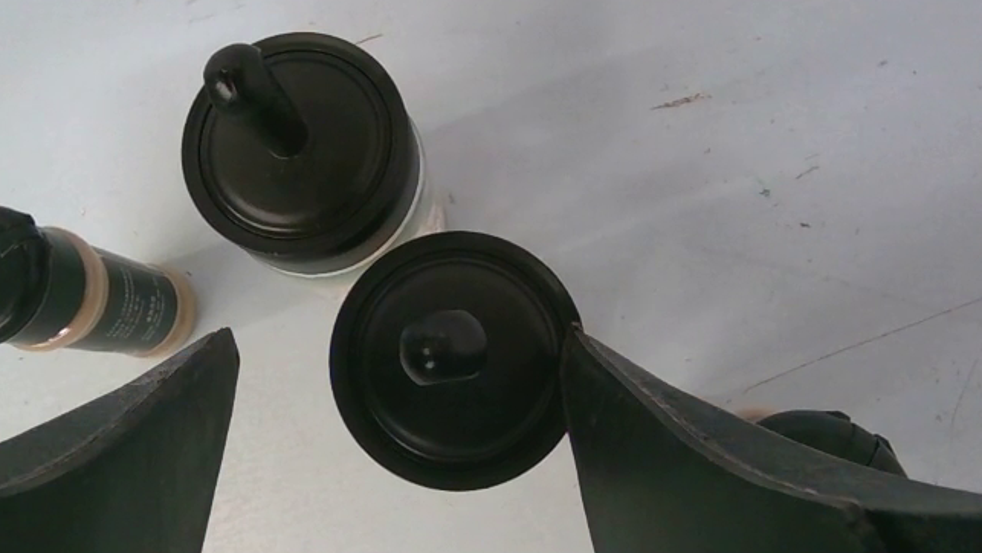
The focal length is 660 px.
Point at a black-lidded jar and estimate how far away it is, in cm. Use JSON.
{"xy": [14, 284], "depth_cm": 18.0}
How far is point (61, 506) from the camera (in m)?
0.071
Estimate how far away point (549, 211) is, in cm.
26.8
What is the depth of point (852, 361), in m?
0.243
